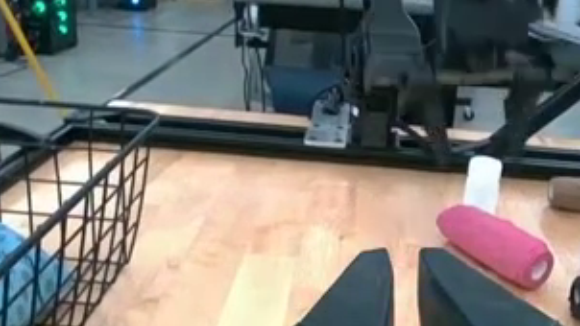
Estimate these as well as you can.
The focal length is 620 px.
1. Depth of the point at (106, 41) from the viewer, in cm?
I'd say 536.8 centimetres.
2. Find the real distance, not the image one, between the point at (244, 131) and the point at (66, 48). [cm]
approx 466.8 centimetres
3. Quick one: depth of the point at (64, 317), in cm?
The point at (64, 317) sits about 45.0 centimetres away.
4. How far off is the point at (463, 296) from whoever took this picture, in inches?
3.2 inches, roughly.
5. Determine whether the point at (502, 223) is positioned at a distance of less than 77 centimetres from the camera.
yes
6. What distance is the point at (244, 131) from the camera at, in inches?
Approximately 32.2 inches.
